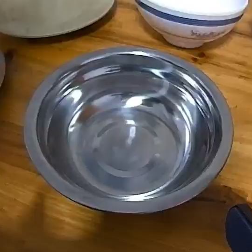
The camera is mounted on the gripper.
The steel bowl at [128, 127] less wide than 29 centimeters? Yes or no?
Yes.
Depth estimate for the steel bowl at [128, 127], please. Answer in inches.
8.3 inches.
